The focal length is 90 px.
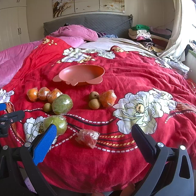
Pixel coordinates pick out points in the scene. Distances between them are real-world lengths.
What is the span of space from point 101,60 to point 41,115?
13.51 inches

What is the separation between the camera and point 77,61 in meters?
0.417

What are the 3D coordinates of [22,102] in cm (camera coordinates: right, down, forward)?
(-22.6, 1.2, 21.0)

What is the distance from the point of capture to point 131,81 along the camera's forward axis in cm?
27.0

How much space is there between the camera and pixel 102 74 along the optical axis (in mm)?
274

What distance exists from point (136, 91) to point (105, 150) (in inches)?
6.70

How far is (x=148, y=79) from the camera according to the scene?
29.3 centimetres

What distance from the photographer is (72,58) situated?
445mm

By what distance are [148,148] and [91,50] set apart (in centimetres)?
66.3

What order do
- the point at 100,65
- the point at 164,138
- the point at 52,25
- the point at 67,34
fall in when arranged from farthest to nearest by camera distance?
1. the point at 52,25
2. the point at 67,34
3. the point at 100,65
4. the point at 164,138

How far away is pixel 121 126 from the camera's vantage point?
0.169 meters

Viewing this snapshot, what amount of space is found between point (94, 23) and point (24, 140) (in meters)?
2.230

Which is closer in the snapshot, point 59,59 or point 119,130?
point 119,130

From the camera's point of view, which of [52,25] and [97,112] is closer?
[97,112]

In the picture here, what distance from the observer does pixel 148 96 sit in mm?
215

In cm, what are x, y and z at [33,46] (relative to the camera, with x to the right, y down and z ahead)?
(-42.1, -34.9, 43.1)

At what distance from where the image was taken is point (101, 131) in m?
0.169
